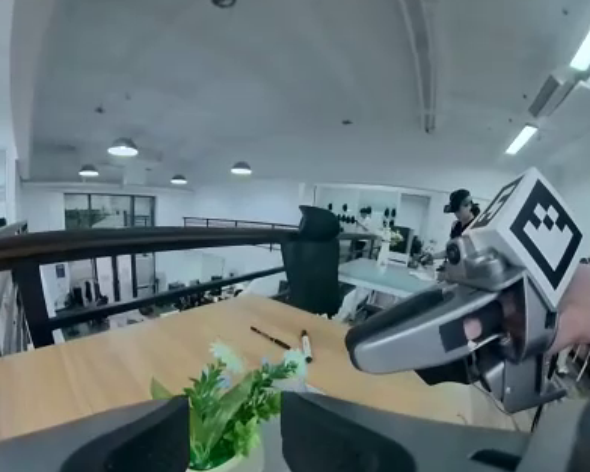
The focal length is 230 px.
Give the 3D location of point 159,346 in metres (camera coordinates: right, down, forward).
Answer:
(-0.308, 0.251, 0.421)

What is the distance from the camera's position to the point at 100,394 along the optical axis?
230 mm

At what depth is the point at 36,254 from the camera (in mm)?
316

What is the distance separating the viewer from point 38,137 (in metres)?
3.435

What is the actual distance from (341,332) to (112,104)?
5642 mm

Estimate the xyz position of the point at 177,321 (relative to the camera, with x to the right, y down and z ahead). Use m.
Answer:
(-0.331, 0.242, 0.559)

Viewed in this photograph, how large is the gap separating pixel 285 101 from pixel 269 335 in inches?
201.04

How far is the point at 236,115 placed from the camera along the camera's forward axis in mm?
5161

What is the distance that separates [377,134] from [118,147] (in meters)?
5.476

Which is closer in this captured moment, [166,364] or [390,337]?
[390,337]

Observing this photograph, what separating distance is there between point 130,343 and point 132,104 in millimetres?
5438

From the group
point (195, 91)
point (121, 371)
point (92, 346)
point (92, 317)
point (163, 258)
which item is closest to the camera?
point (121, 371)

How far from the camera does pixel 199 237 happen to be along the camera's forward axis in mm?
775

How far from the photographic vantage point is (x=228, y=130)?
5.948 meters

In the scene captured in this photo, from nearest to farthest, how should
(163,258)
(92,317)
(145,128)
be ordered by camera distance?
(92,317)
(145,128)
(163,258)

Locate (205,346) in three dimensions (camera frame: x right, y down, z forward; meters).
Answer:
(-0.204, 0.261, 0.469)

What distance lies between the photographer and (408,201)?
21.893 ft

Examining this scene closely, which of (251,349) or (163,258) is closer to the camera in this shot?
(251,349)

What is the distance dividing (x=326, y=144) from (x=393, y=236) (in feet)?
15.019

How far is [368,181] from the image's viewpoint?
19.583 ft

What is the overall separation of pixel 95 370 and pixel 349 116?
5967 millimetres

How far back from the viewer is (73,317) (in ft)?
1.313

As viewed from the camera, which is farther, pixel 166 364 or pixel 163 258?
pixel 163 258
